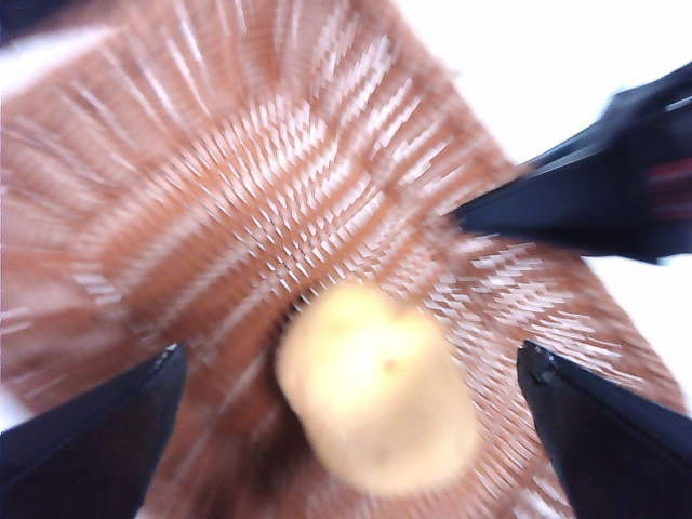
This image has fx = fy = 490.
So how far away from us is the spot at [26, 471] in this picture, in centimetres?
5.9
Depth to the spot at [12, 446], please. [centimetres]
6.5
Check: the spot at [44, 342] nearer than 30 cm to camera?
Yep
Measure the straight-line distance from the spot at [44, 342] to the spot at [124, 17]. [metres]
0.120
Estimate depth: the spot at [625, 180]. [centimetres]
16.1
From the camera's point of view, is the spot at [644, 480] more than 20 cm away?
Nope
